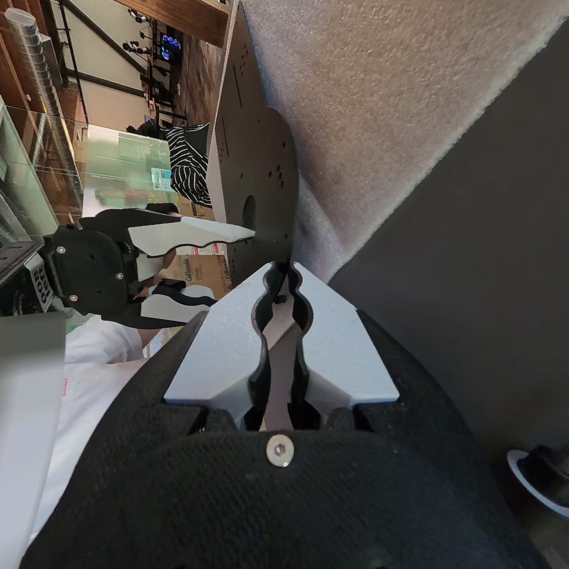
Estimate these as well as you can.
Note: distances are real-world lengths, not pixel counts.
[INFO] direct distance the spot at pixel (305, 386)–the spot at pixel (421, 42): 131 mm
[INFO] direct distance the spot at pixel (168, 28)–the spot at pixel (269, 42): 7405 mm
[INFO] direct distance the spot at pixel (27, 224)–the spot at pixel (447, 148): 4994 mm
[INFO] the spot at pixel (447, 148) z distance from camera: 85 mm
[INFO] the spot at pixel (27, 224) distance from viewpoint: 3362 mm
